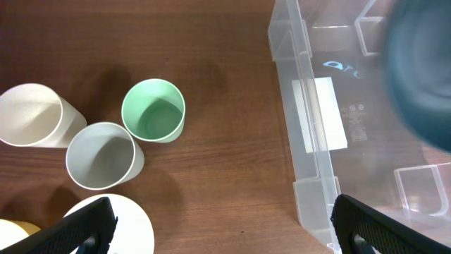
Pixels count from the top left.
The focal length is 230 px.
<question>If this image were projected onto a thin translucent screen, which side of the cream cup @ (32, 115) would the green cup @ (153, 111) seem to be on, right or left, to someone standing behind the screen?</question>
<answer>Left</answer>
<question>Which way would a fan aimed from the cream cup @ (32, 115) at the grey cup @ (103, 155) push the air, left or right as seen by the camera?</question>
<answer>Right</answer>
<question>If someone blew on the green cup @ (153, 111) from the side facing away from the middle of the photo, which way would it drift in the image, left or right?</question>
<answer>Right</answer>
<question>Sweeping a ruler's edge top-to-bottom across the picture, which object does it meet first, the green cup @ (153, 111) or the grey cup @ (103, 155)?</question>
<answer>The green cup</answer>
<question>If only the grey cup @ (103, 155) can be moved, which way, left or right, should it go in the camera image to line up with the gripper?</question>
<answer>Right</answer>
